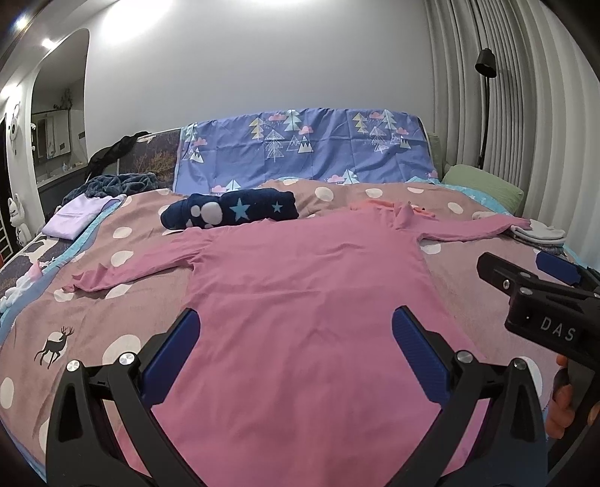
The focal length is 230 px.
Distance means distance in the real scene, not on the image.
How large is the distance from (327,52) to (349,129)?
0.611m

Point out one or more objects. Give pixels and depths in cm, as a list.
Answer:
- pink long-sleeved shirt (300, 285): 33.3 cm
- rolled navy star garment (229, 214): 57.3 cm

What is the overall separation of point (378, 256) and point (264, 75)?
1.368 meters

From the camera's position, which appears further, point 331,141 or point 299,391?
point 331,141

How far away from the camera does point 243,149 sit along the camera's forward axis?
1.140 metres

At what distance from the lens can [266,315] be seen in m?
0.280

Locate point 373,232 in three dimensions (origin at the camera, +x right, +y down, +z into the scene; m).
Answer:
(0.154, -0.023, 0.458)

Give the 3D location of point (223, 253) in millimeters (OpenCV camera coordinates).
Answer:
(-140, 19, 416)

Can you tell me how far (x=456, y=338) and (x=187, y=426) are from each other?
0.313 m

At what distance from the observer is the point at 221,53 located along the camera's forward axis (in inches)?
41.52

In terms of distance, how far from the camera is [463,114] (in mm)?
1045

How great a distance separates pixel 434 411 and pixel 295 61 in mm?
1650

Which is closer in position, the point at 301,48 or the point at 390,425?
the point at 390,425

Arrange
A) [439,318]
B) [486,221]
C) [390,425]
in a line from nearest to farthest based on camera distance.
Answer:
[390,425], [439,318], [486,221]

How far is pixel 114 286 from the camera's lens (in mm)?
338

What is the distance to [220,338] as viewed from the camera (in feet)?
0.807

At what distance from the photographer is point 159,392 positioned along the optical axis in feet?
0.200

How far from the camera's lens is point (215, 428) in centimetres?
14.8
